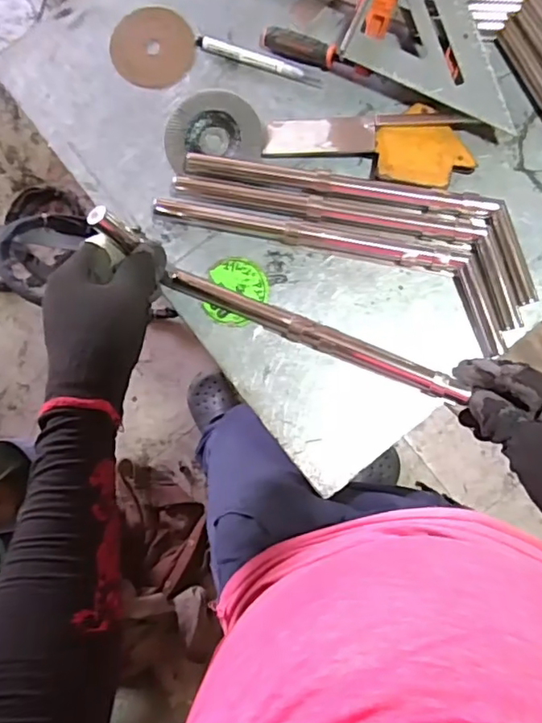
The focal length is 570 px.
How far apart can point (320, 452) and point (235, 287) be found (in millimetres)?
179

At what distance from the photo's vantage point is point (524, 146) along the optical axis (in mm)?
547

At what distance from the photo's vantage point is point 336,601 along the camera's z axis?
33.1 cm

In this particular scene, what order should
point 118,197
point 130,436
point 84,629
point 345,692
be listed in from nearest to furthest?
point 345,692, point 84,629, point 118,197, point 130,436

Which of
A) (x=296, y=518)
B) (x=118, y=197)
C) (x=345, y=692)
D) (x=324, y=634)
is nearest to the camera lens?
(x=345, y=692)

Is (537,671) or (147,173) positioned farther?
(147,173)

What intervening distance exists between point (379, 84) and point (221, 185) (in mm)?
187

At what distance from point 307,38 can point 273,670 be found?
547 mm

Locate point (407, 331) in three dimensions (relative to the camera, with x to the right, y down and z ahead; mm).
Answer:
(133, -29, 545)

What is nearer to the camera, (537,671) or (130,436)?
(537,671)

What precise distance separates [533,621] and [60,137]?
0.583m

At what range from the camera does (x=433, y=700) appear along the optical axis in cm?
25.5

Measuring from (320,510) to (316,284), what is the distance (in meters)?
0.213

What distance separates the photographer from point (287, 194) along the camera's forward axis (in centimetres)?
54.8

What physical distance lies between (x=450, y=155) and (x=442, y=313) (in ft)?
0.497

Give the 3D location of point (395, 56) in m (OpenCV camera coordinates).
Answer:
(0.118, -0.289, 0.531)

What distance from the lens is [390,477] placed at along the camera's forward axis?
1.324 metres

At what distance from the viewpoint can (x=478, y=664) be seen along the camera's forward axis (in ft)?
0.880

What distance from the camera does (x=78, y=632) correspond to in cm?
37.1

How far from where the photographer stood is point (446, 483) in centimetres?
138.3

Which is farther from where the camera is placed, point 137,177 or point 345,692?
point 137,177

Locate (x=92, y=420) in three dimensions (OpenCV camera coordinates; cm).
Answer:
(-13.0, 4.3, 42.7)

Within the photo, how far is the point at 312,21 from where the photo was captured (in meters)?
0.573
